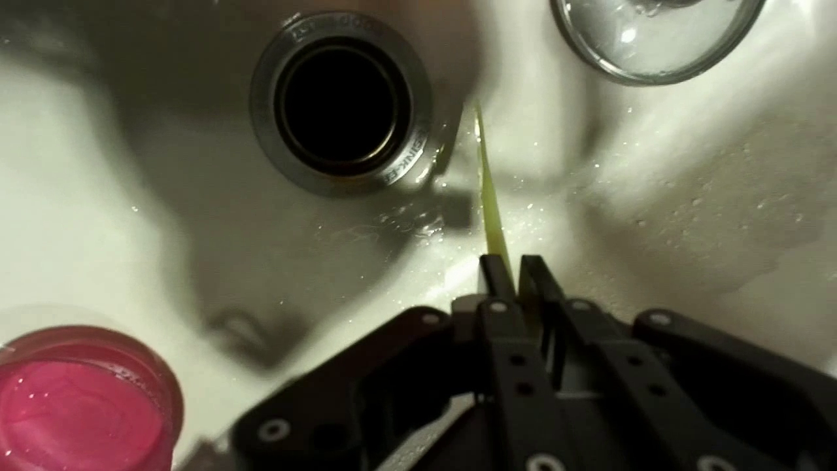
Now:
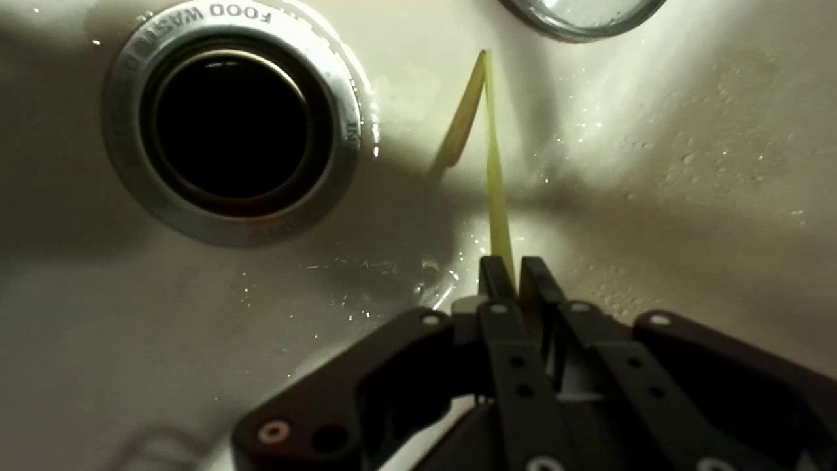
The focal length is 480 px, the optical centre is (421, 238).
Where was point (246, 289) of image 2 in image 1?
[320, 227]
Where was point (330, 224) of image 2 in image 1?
[391, 193]
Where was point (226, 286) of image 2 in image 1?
[307, 221]
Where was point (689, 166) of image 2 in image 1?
[696, 207]
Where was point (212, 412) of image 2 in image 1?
[278, 311]
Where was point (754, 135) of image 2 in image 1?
[757, 192]
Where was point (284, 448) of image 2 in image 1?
on the gripper
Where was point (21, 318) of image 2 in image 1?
[174, 210]
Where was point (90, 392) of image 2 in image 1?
[203, 272]
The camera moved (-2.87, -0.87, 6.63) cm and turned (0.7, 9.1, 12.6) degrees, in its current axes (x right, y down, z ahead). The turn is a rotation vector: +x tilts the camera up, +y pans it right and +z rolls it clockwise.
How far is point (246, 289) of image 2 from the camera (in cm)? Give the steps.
In image 1: (320, 227)
Lens distortion: small
Without the rotation = (320, 227) rotated by (-0.7, -9.1, -12.6) degrees = (238, 264)
Parallax in y = 264 − 289 = -25 px
Pixels from centre = 264 − 238 = 26 px
Depth = (focal length × move down − pixels from centre × move ahead) / parallax = (480 × (-0.87) − 26 × 6.63) / (-25) = (-417.6 − 172.38) / (-25) = -589.98 / (-25) = 23.6 cm
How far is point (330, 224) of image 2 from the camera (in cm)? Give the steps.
In image 1: (391, 193)
Lens distortion: small
Without the rotation = (391, 193) rotated by (-0.7, -9.1, -12.6) degrees = (305, 214)
Parallax in x = 305 − 330 = -25 px
Pixels from centre = 305 − 421 = -116 px
Depth = (focal length × move right − pixels from centre × move ahead) / parallax = (480 × (-2.87) − (-116) × 6.63) / (-25) = (-1377.6 − (-769.08)) / (-25) = -608.52 / (-25) = 24.3 cm
